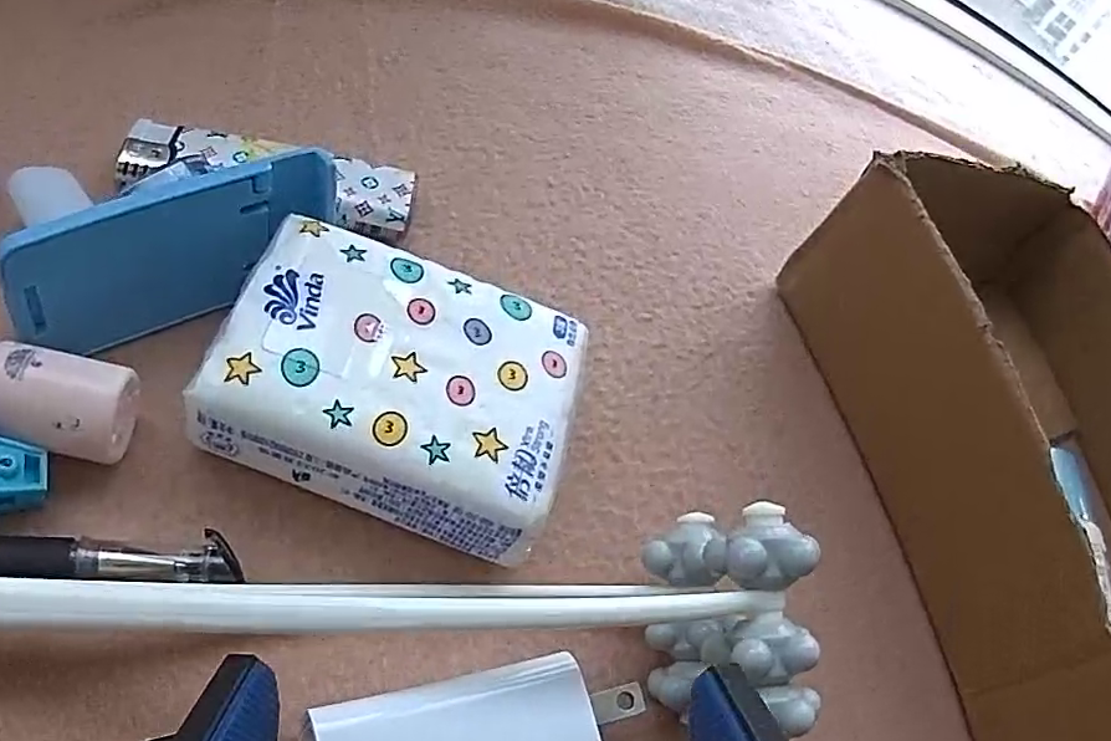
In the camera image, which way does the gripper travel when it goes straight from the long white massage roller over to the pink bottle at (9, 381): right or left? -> left
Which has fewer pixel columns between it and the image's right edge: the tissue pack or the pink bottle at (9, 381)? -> the tissue pack
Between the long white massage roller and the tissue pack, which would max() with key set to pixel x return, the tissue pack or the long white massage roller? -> the tissue pack
